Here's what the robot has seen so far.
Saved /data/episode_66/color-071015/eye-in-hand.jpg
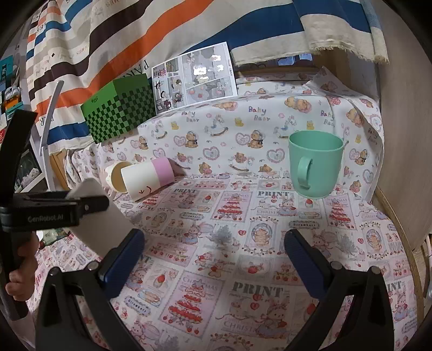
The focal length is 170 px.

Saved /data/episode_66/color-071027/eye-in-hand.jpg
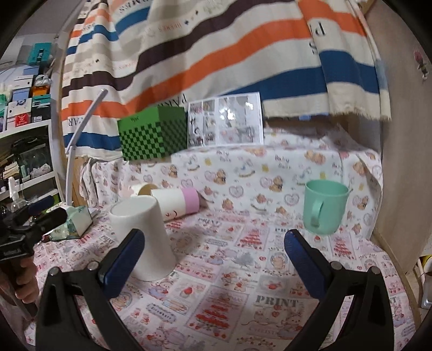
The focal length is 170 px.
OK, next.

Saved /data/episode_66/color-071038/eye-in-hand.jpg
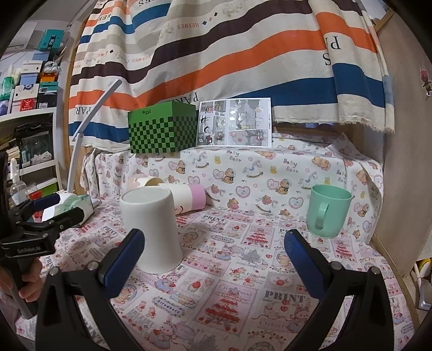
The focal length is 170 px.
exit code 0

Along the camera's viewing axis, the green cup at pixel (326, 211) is 23.6 cm out.
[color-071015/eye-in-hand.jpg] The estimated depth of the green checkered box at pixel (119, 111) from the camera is 30.3 cm.
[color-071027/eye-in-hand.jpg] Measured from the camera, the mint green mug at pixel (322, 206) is 22.9 cm away.
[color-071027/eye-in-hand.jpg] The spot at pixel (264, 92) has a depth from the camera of 38.7 cm.
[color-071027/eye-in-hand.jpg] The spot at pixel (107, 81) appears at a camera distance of 42.0 cm.
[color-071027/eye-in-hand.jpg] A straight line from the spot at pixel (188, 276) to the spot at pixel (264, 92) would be 45.3 cm long.
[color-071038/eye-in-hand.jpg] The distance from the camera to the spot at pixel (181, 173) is 43.8 cm.
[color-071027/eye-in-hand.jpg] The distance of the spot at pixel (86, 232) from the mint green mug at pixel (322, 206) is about 52.2 cm.
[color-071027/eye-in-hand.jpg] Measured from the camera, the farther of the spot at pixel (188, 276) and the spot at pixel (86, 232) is the spot at pixel (86, 232).
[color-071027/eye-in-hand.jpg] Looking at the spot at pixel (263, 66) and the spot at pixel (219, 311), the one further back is the spot at pixel (263, 66).
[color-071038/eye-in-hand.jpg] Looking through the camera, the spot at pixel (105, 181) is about 57.6 cm away.
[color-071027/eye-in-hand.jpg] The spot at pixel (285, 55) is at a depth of 26.4 cm.
